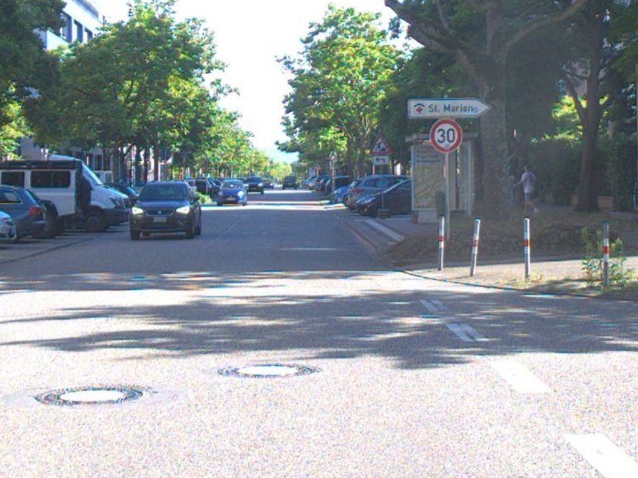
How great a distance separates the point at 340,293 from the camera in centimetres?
1760

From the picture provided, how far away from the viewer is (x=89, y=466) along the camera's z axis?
23.1 feet

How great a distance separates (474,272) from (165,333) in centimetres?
852

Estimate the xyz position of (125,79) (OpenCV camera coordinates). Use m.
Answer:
(-10.11, -7.95, 68.89)

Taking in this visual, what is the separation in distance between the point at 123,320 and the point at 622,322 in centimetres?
529

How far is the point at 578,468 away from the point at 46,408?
371 cm

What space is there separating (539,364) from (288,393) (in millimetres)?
2311

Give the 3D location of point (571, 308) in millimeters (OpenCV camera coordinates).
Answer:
(2939, 763, 15453)

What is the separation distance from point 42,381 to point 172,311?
5.33m

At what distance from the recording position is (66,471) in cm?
697

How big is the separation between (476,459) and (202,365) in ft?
13.5

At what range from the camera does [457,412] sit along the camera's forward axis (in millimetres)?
8484

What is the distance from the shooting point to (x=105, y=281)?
20263mm

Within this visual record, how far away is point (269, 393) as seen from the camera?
9.27 m

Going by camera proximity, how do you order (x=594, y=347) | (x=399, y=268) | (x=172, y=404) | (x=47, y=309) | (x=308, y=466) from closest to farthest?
(x=308, y=466), (x=172, y=404), (x=594, y=347), (x=47, y=309), (x=399, y=268)

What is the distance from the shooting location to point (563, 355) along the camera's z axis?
11.0 metres

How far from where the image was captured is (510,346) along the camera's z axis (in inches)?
458

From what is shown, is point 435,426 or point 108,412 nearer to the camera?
point 435,426

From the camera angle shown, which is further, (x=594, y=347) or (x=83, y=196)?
(x=83, y=196)

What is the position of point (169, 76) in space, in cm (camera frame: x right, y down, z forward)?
(-787, -818, 6946)

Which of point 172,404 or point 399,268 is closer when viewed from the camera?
point 172,404

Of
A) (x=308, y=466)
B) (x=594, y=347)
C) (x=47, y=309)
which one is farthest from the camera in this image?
(x=47, y=309)

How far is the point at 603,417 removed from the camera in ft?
27.1
